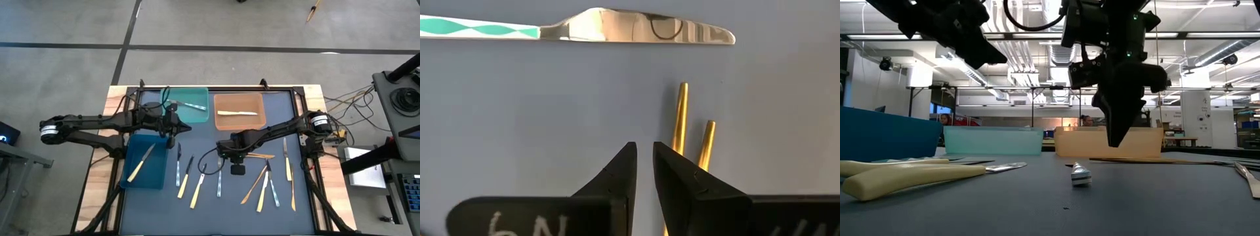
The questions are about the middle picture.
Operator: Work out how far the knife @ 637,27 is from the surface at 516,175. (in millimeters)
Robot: approximately 119 mm
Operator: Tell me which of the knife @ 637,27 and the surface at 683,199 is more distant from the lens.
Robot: the knife @ 637,27
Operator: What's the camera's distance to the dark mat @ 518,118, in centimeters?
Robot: approximately 12.9 cm
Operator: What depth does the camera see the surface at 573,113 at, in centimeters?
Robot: approximately 12.9 cm
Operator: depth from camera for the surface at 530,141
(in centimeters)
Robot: approximately 13.2 cm
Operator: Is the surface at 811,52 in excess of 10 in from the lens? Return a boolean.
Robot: false
